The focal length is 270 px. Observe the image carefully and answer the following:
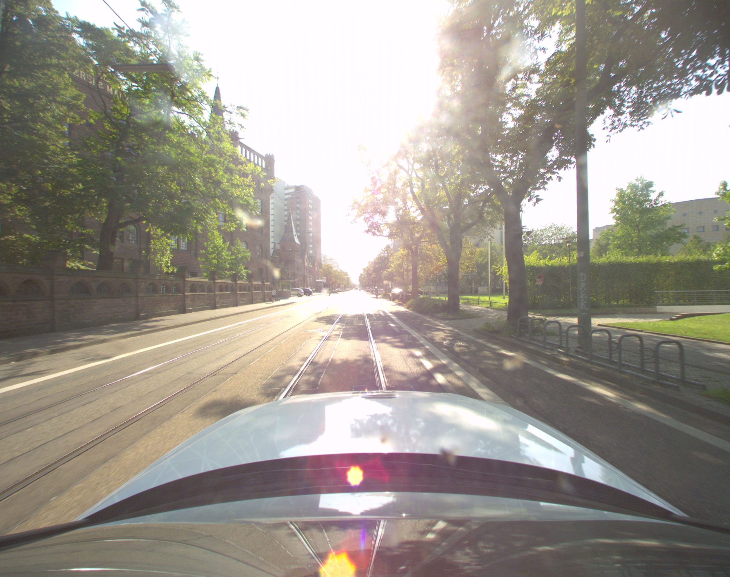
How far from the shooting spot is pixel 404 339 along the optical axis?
814cm

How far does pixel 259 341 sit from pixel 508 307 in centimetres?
821

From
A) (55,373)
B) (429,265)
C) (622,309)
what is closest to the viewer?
(55,373)

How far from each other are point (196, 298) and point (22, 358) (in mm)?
11864

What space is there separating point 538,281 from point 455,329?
7.49 m

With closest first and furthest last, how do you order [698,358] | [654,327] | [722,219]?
[698,358], [654,327], [722,219]

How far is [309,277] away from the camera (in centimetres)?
7997

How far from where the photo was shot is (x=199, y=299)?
60.1 ft

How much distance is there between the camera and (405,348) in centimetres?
702

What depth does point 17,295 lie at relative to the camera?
8.52 metres

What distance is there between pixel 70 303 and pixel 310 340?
9.52 metres

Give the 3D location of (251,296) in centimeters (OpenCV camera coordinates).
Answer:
(-1172, 96, 2694)

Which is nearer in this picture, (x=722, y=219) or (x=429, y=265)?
(x=722, y=219)

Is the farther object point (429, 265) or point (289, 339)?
point (429, 265)

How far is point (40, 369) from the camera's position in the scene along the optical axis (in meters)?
5.56

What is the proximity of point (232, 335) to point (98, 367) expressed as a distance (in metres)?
3.77

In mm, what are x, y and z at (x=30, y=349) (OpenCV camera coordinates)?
(-8944, 1628, 7198)

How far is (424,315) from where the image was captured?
16717 mm

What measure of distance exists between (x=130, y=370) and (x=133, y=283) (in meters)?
10.1

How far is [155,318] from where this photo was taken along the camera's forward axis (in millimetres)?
14141

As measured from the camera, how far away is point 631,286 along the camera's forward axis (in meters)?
17.5

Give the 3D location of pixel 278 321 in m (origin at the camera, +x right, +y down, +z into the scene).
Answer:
(-4.46, 1.68, 13.38)

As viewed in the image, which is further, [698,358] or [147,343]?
[147,343]
